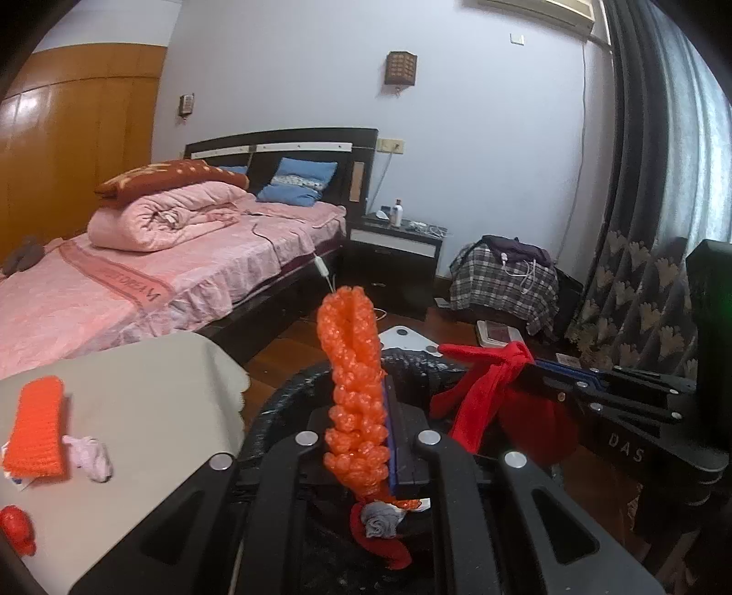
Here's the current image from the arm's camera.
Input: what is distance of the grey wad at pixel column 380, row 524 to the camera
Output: Approximately 27.4 cm.
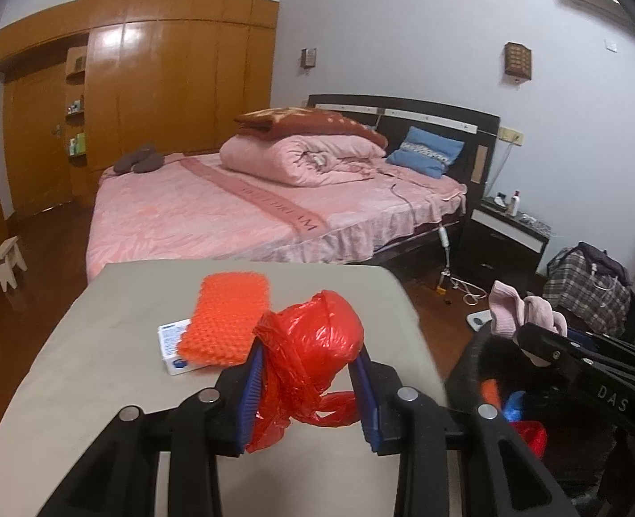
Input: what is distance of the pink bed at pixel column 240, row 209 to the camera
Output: Approximately 87.7 cm.
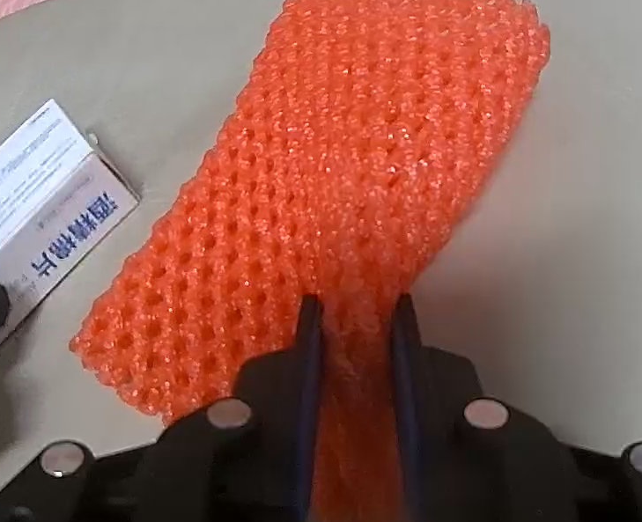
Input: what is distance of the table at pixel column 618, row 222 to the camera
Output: Approximately 14.2 cm.
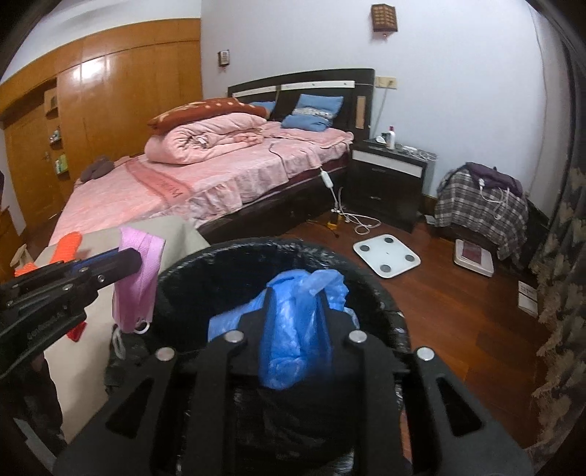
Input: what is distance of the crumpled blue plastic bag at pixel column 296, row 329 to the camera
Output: Approximately 10.8 cm.
